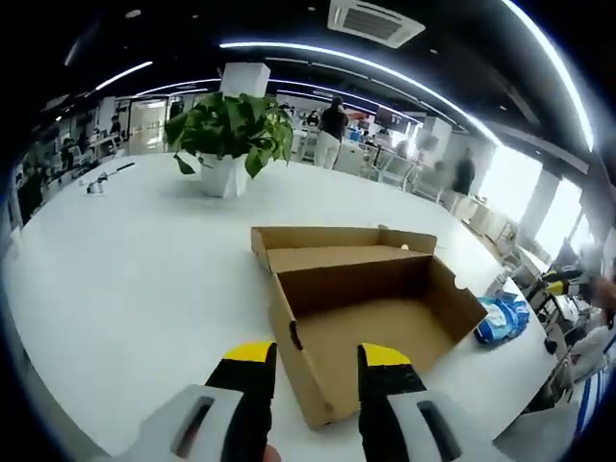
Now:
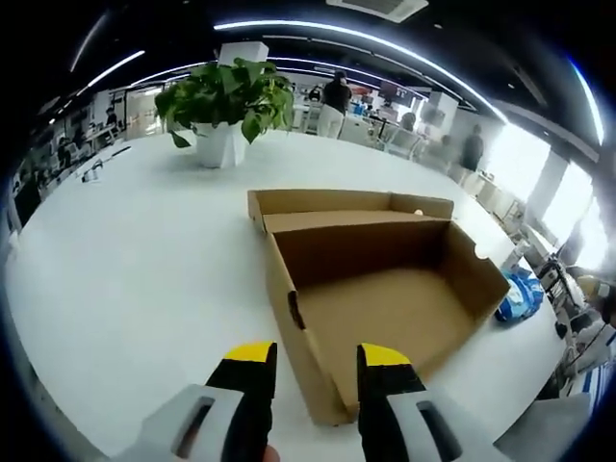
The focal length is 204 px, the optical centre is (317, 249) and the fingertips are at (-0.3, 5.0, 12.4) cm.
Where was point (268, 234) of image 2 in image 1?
[272, 273]
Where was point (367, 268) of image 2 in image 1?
[357, 298]
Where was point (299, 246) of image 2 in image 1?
[298, 282]
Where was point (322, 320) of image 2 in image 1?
[319, 344]
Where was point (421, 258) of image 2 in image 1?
[405, 289]
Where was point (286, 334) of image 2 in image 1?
[285, 356]
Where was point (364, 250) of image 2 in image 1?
[354, 284]
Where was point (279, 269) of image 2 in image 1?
[281, 303]
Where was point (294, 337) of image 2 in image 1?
[293, 358]
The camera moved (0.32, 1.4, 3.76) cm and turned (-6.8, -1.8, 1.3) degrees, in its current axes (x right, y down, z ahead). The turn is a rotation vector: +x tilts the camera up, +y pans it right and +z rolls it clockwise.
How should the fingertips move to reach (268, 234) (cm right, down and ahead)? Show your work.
Same point in image 1: (272, 273)
Lens distortion: small
With the camera's turn undone = (272, 273) rotated by (6.8, 1.8, -1.3) degrees = (279, 250)
Disparity in y = 250 - 234 = 16 px
Pixels from centre = 250 - 249 = 1 px
Depth = (focal length × move down - pixels from centre × move ahead) / disparity = (204 × 1.4 - 1 × 3.76) / 16 = (285.6 - 3.76) / 16 = 281.84 / 16 = 17.6 cm
Right of the camera = (x - centre x) × depth / focal length = (268 - 317) × 17.6 / 204 = -4.2 cm
Down from the camera = (y - centre y) × depth / focal length = (234 - 249) × 17.6 / 204 = -1.3 cm
From the fingertips = (right, down, depth) - fingertips = (-4.2, -1.3, 17.6) - (-0.3, 5.0, 12.4) = (-3.9, -6.3, 5.2) cm
Between the fingers? no
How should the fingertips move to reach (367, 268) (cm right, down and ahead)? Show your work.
Same point in image 1: (357, 298)
Lens distortion: small
With the camera's turn undone = (357, 298) rotated by (6.8, 1.8, -1.3) degrees = (364, 272)
Disparity in y = 272 - 268 = 4 px, too small to triangulate
Depth by eye ≈ 28.1 cm
Right of the camera ≈ 7.1 cm
Down from the camera ≈ 2.7 cm
From the fingertips = (right, down, depth) - fingertips = (7.1, 2.7, 28.1) - (-0.3, 5.0, 12.4) = (7.4, -2.3, 15.7) cm
Between the fingers? no
